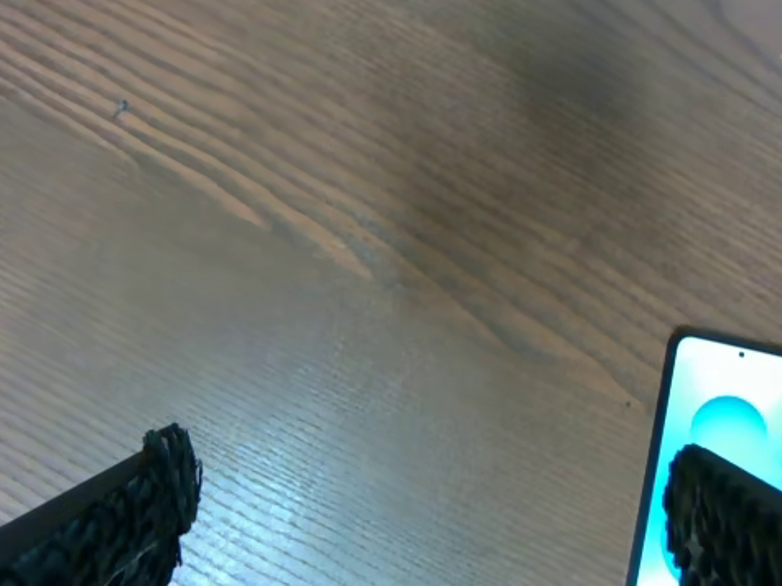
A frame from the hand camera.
Q: Along the direction of approach, how far does the phone @ (733, 379) lie ahead of the tips? Roughly is fine. Spell it out.
A: Sixteen centimetres.
Q: How far across, left or right, is the phone @ (733, 379) from the jaws? Roughly is fine. Spell it out.
A: Right by sixteen centimetres.
